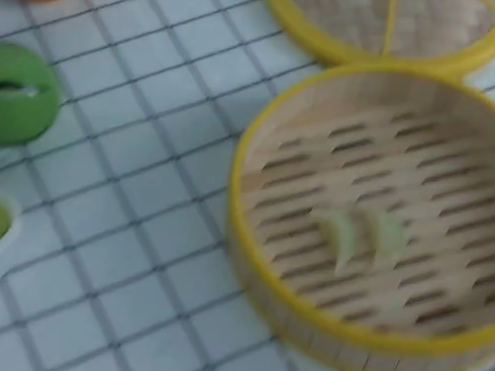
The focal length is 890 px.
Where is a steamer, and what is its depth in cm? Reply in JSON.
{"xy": [391, 349], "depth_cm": 52.4}
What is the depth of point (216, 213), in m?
0.64
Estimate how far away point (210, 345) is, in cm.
58.6
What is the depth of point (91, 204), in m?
0.64
